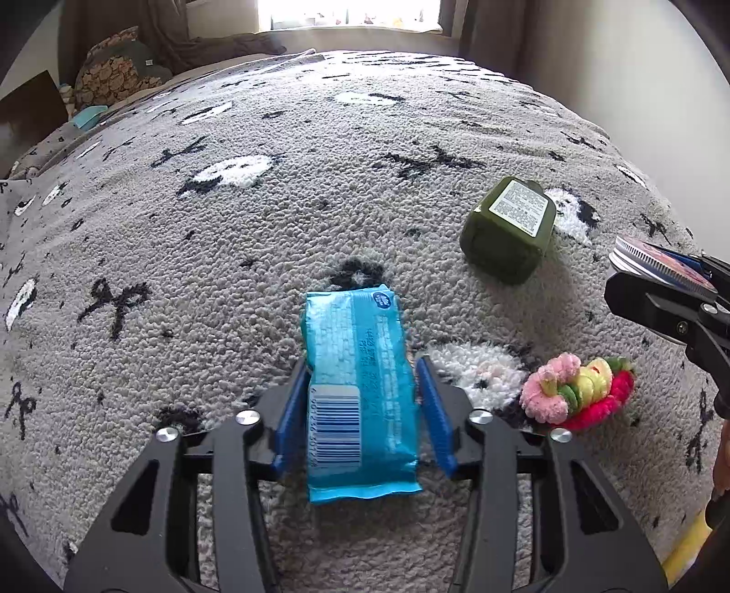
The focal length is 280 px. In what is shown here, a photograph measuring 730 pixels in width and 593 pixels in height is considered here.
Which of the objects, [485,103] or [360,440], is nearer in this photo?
[360,440]

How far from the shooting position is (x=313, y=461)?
0.083 meters

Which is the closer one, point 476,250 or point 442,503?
point 442,503

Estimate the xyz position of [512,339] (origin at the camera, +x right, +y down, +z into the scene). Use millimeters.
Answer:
(76, 24, 131)

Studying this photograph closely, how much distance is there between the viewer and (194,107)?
360 millimetres

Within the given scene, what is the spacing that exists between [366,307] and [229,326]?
2.80 inches

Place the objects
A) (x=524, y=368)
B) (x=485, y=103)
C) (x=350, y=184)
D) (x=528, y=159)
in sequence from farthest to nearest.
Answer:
1. (x=485, y=103)
2. (x=528, y=159)
3. (x=350, y=184)
4. (x=524, y=368)

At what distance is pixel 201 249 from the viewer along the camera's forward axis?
0.162 m

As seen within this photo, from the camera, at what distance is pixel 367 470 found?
84 millimetres

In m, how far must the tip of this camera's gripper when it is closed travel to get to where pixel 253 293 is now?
0.069

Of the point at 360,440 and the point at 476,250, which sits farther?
the point at 476,250

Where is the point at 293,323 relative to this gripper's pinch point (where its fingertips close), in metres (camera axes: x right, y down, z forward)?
(-0.035, -0.020, 0.002)

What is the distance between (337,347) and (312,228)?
0.092m

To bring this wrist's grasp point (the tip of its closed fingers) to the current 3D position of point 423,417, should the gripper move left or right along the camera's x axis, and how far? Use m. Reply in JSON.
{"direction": "right", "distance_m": 0.024}

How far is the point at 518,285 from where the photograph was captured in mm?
150

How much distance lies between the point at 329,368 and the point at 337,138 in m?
0.229

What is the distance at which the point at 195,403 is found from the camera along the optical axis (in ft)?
0.345

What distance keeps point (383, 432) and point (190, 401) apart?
89 millimetres

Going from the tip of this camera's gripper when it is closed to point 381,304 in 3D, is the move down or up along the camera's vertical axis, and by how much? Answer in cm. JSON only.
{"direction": "up", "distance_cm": 3.0}

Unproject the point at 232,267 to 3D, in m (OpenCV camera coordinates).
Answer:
(-0.078, -0.015, 0.152)

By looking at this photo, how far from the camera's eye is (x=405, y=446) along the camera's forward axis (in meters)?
0.087

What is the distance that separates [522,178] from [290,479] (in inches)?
11.36

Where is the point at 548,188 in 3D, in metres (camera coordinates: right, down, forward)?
(0.179, -0.103, 0.219)

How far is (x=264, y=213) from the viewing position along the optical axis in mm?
180

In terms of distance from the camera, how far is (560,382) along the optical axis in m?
0.101

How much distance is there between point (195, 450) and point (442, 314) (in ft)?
0.399

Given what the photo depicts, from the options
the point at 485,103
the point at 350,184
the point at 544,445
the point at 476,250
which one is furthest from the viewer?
the point at 485,103
